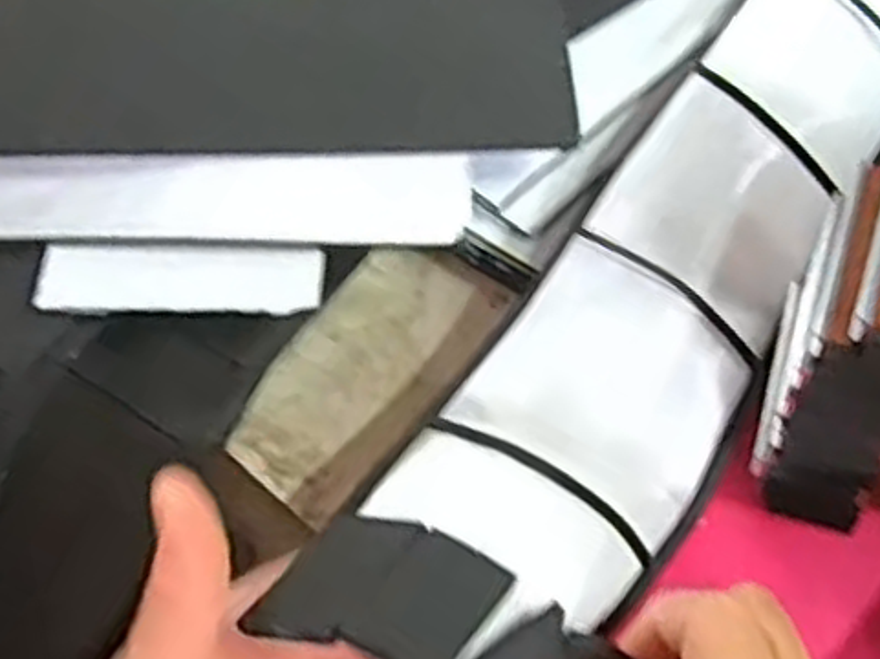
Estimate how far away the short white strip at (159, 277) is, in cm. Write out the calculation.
Opposite edges: (36, 279), (323, 281)
Actual size ≈ 10.0 cm
Size in the image = √((323 − 36)² + (281 − 279)²) = 287 px
Focal length ≈ 1120 px
Distance = focal length × actual size ÷ size in the image = 1120 × 10.0 ÷ 287 = 39.0 cm
